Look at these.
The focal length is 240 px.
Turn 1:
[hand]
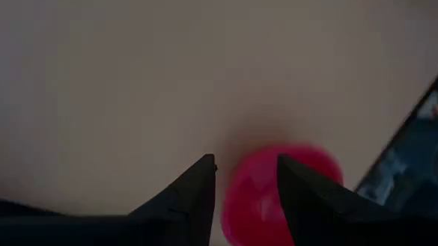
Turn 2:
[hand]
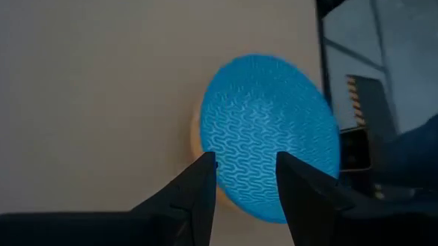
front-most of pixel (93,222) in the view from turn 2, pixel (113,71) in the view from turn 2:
pixel (93,222) in the view from turn 2
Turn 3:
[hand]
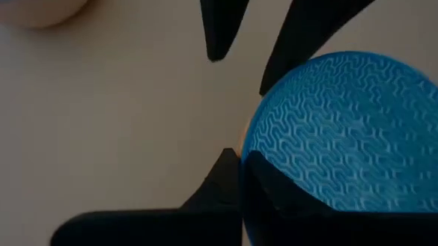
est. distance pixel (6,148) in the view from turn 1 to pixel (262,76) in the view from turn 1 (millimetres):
215
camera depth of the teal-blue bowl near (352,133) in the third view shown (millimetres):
137
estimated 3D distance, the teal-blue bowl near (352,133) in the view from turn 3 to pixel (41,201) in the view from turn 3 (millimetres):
294
